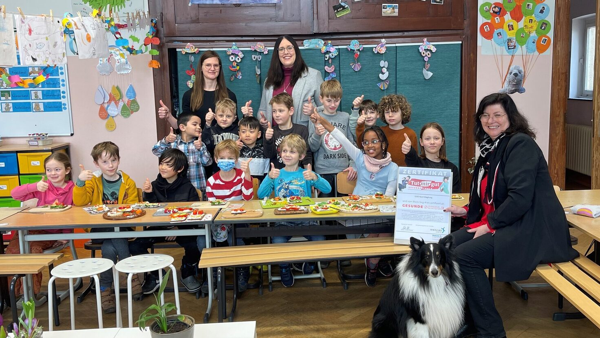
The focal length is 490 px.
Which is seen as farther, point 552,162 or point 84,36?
point 552,162

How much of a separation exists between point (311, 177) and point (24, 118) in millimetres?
3385

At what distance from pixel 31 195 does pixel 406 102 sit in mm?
3103

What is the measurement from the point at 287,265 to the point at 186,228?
31.6 inches

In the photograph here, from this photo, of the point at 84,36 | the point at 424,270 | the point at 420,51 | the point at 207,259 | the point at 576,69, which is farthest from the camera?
the point at 576,69

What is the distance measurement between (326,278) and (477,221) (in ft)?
4.39

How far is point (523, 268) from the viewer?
254 centimetres

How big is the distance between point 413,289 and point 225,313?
116cm

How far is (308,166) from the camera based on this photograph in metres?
3.63

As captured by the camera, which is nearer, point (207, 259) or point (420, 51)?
point (207, 259)

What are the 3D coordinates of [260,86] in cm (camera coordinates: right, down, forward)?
(-41, -84, 503)

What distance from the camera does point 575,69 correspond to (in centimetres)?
725

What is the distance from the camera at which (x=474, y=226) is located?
2.85 metres

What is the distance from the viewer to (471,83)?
5.08m

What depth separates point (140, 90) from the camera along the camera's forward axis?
500cm

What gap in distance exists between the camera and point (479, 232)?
108 inches

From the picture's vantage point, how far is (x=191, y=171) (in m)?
4.06

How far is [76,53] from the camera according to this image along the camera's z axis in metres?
4.14

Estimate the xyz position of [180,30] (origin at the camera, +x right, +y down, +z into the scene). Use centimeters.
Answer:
(-118, -137, 488)

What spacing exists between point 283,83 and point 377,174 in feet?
4.25

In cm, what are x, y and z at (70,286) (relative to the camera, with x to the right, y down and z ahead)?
(-131, 67, 280)

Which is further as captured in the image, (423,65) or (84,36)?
(423,65)

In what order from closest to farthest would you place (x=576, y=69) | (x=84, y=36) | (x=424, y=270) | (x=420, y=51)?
(x=424, y=270) → (x=84, y=36) → (x=420, y=51) → (x=576, y=69)
